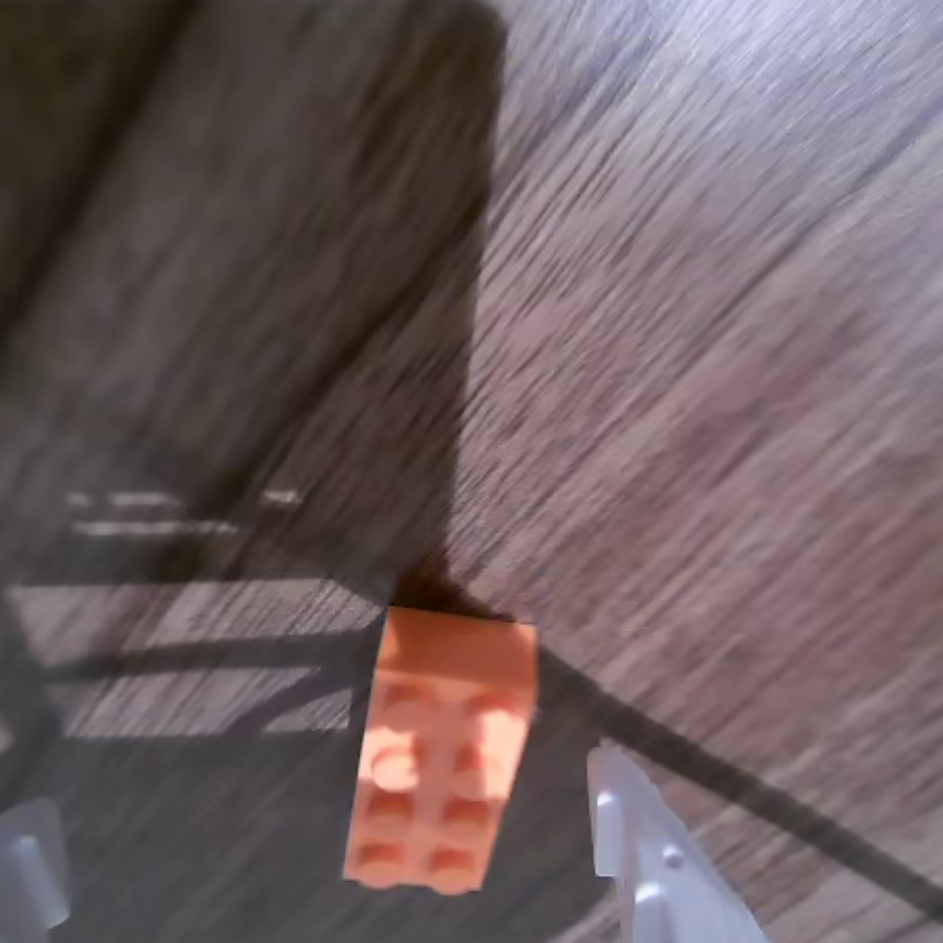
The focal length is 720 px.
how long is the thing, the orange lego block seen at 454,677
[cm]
About 3.4 centimeters, I think.
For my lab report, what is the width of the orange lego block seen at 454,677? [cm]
Approximately 1.7 centimeters.
